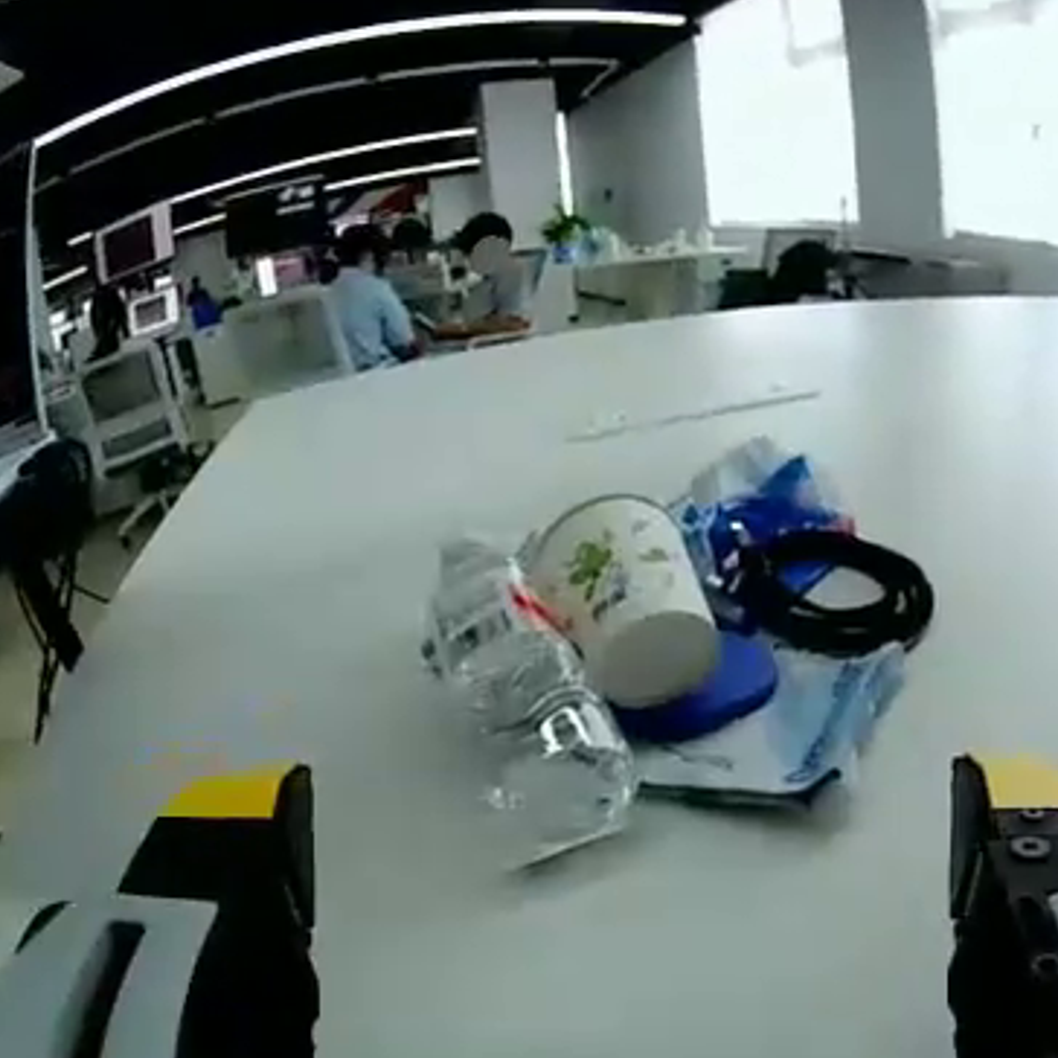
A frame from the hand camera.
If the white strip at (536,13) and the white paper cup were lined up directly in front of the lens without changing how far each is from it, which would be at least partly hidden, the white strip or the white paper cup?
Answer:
the white strip
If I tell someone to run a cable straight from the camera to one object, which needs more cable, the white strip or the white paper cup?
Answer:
the white strip
